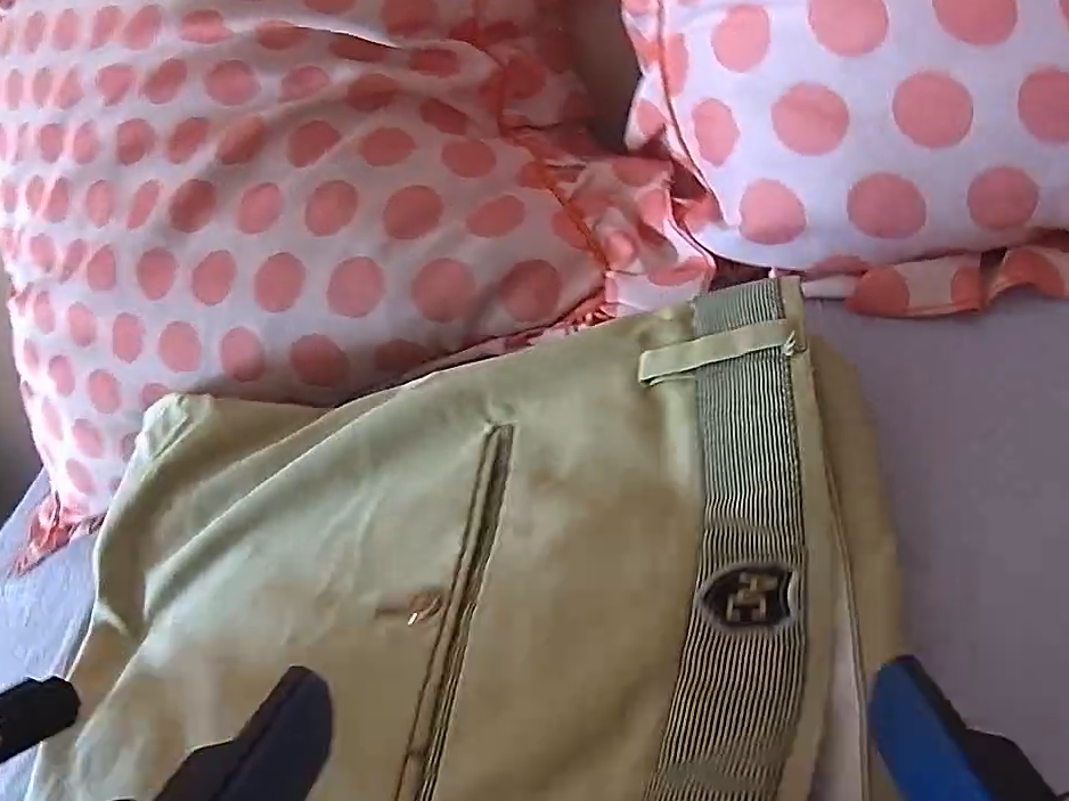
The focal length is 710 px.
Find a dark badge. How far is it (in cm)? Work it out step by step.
Location: (745, 605)
Edges: (701, 598), (790, 598)
Size in the image = 790 − 701 = 89 px
True size ≈ 2.1 cm
Distance = focal length × true size ÷ size in the image = 710 × 2.1 ÷ 89 = 16.8 cm
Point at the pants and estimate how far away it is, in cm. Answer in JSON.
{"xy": [514, 645], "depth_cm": 17.0}
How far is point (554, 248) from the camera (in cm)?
29.6
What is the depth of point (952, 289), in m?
0.222
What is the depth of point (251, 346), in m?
0.302
